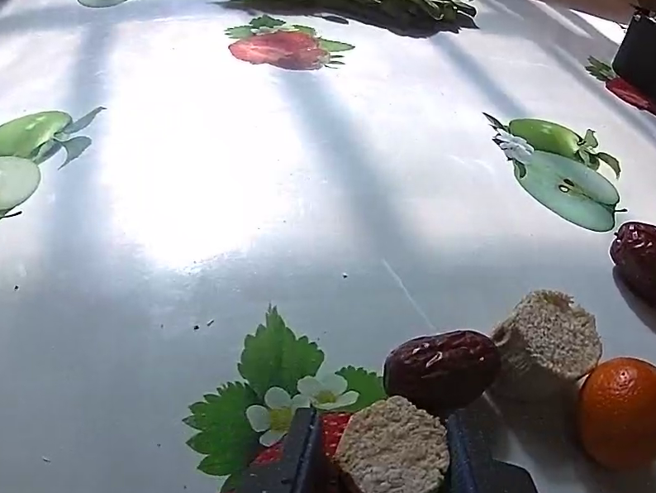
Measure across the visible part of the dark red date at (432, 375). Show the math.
Actual size ≈ 3.2 cm
Edges: (384, 385), (501, 363)
Apparent size = sqrt((501 - 384)^2 + (385 - 363)^2) = 119 px
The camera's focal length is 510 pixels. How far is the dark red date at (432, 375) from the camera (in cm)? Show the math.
Distance = focal length * actual size / apparent size = 510 * 3.2 / 119 = 13.7 cm
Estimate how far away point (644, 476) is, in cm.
13.6
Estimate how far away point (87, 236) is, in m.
0.156
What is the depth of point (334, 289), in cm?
16.1
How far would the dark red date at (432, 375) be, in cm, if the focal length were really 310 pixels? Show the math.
Distance = focal length * actual size / apparent size = 310 * 3.2 / 119 = 8.3 cm
